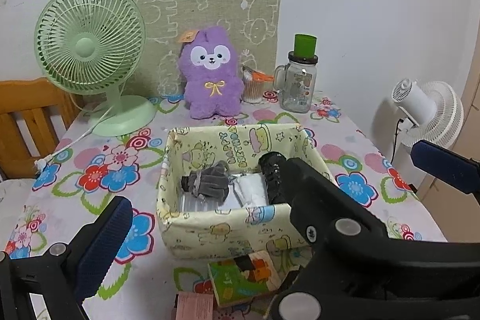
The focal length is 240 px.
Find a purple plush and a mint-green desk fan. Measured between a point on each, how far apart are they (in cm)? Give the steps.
Purple plush: pixel (207, 61), depth ≈ 53.1 cm
Mint-green desk fan: pixel (89, 38), depth ≈ 33.8 cm
Difference across the image ≈ 18.7 cm
Depth difference = 53.1 - 33.8 = 19.3 cm
Total distance = sqrt(difference across the image^2 + depth difference^2) = sqrt(18.7^2 + 19.3^2) = 26.9 cm
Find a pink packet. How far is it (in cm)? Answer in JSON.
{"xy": [194, 309], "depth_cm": 20.9}
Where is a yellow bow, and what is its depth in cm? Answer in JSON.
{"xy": [214, 87], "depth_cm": 53.0}
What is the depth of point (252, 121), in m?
0.553
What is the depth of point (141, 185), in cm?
37.8
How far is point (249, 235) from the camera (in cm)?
24.1
